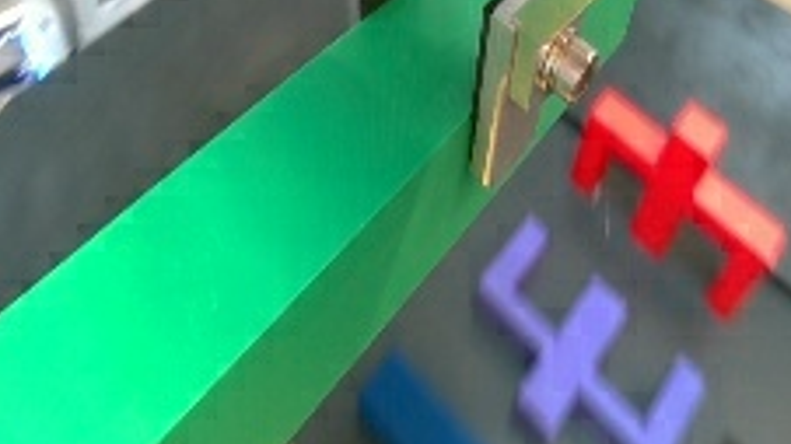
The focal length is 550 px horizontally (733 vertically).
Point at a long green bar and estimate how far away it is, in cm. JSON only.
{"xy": [117, 414], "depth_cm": 8.9}
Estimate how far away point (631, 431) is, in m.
0.368
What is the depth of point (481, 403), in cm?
40.8
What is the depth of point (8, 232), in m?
0.321
